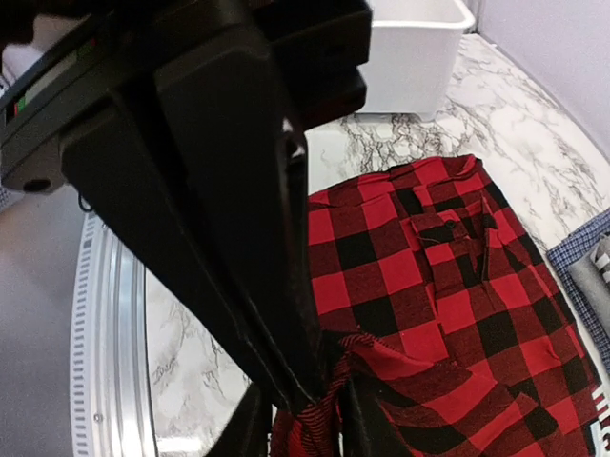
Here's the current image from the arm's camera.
Operator: does the gripper need to shift left to line up with the cloth located at (x=443, y=308)
Write 1 for yes and 0 for no.
Robot: 0
Operator: Could you estimate how far the cloth located at (x=443, y=308) is from the camera (cm)?
Robot: 29.1 cm
